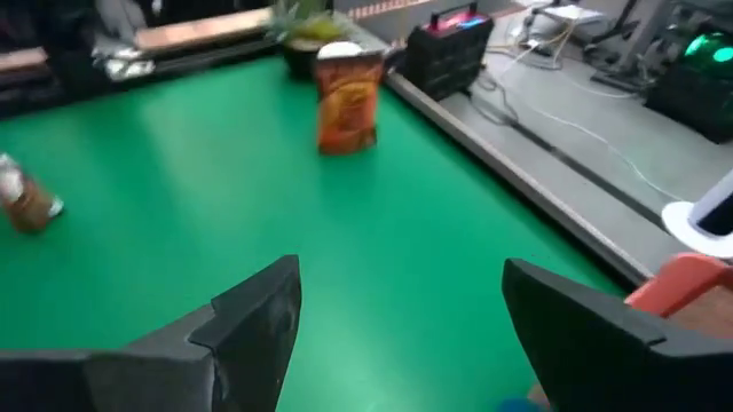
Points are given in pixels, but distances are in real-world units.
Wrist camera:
Report the point-to-point distance between pixel (x=125, y=256) and pixel (x=559, y=369).
0.385 m
Report the point-to-point distance between pixel (x=553, y=113) and pixel (x=551, y=150).
0.386 m
Report the point-to-point distance between pixel (x=280, y=21) and pixel (x=157, y=88).
0.202 m
As seen in the photo, which lies farther from the camera: pixel (x=559, y=369) or pixel (x=125, y=256)?
pixel (x=125, y=256)
which one is more distant pixel (x=269, y=296) or pixel (x=551, y=150)
pixel (x=551, y=150)
At what distance from the camera does pixel (x=157, y=88) appear?
0.533 m
Measured from the camera, is pixel (x=280, y=21) farther than pixel (x=553, y=113)?
no
